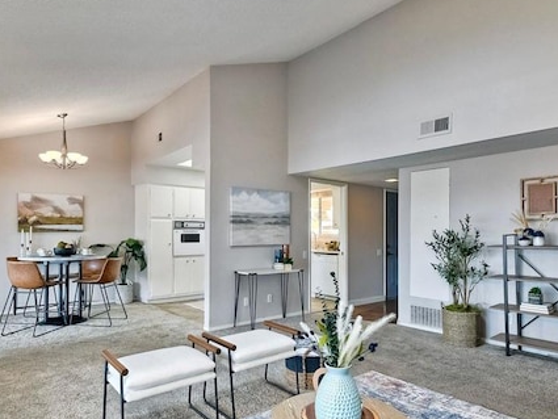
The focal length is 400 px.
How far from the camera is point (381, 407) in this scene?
6.31 feet

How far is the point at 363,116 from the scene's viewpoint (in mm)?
5087

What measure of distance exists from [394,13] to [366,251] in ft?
13.0

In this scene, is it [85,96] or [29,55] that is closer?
[29,55]

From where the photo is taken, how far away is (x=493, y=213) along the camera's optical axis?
473 cm

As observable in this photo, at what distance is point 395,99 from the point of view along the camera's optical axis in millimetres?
4738

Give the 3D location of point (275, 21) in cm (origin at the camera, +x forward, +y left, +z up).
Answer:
(433, 5, 199)

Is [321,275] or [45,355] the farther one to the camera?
[321,275]

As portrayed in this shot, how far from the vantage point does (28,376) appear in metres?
3.49

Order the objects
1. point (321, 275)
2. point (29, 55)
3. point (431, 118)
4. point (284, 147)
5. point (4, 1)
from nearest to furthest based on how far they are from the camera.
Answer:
point (4, 1) → point (29, 55) → point (431, 118) → point (284, 147) → point (321, 275)

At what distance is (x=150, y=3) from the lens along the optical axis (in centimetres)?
323

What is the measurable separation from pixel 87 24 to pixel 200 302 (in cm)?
507

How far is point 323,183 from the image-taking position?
21.8 feet

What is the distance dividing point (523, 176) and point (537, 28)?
154 cm

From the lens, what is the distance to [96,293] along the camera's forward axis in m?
6.98

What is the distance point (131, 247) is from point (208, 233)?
8.76 feet

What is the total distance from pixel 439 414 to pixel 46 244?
6.40 m

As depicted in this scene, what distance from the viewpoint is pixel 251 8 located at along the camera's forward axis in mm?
3848

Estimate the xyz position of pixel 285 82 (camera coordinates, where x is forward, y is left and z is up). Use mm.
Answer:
(6155, -94, 1924)

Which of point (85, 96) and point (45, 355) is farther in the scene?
point (85, 96)

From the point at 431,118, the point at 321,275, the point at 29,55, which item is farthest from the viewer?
the point at 321,275

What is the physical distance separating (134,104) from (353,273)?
15.2 ft

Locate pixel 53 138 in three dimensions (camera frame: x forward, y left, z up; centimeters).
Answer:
(676, 387, 120)
